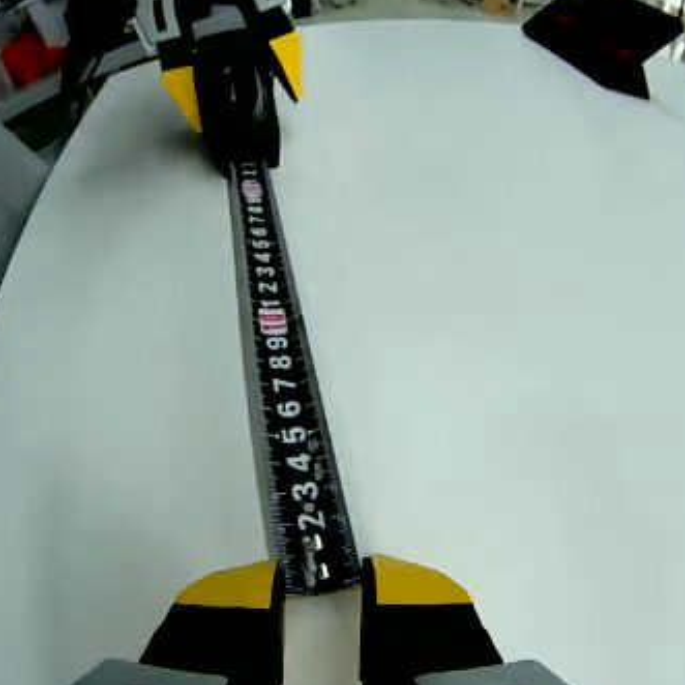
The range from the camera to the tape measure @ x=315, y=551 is 12 cm.
